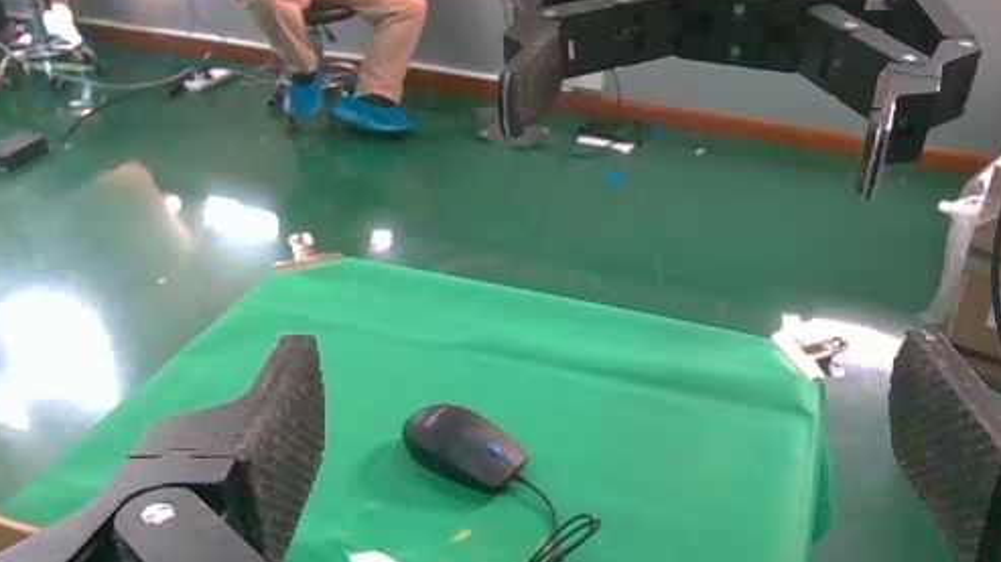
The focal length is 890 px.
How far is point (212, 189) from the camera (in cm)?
276.1
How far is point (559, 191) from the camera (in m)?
2.860
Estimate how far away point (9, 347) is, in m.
2.044
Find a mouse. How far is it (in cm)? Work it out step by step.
Location: (459, 445)
Endpoints: (409, 419), (516, 472)
Span in the image = sqrt((516 - 409)^2 + (472 - 419)^2) = 119 px
Physical span ≈ 9.7 cm
Distance from the camera = focal length * physical span / span in the image = 890 * 9.7 / 119 = 72.5 cm
